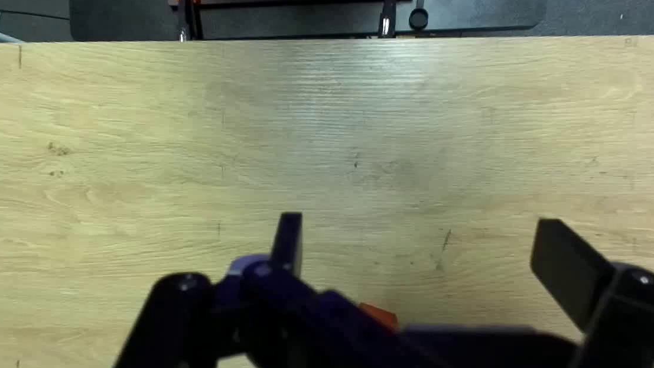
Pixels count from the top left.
Depth of the point at [564, 160] from the viewer? Roughly is fine.
I'd say 43 cm.

Looking at this photo, what's the depth of the point at [640, 152]? Roughly is fine.
I'd say 42 cm.

Identify whichever of the point at [56, 107] and the point at [134, 3] lies farther from the camera.
The point at [134, 3] lies farther out.

